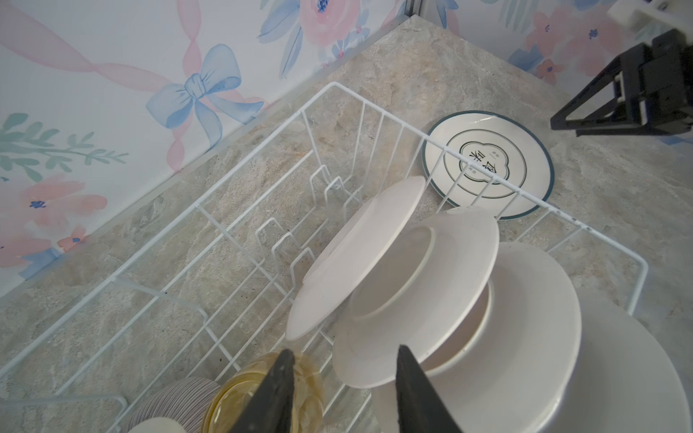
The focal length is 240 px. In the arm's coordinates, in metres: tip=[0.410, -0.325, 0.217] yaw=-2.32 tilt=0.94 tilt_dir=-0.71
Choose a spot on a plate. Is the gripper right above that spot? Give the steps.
Plate: at (487, 137)
Where the gripper would land: (347, 358)
Offset right in the picture ≈ 0.223 m
Offset up in the picture ≈ 0.283 m
Picture right, in the arm's axes = (cos(yaw), sin(yaw)) = (cos(-2.32), sin(-2.32)) = (-0.681, -0.732)
Picture up, in the arm's axes = (-sin(yaw), cos(yaw)) = (0.732, -0.681)
Move = offset right × picture right + offset up × picture up = 0.223 × (-0.681, -0.732) + 0.283 × (0.732, -0.681) = (0.055, -0.356) m
Target = tip + move = (0.410, -0.325) + (0.055, -0.356) = (0.465, -0.681) m
Length of the move = √(0.055² + (-0.356)²) = 0.360 m
Lined up (within 0.02 m)? 0.360 ≥ 0.02, so no
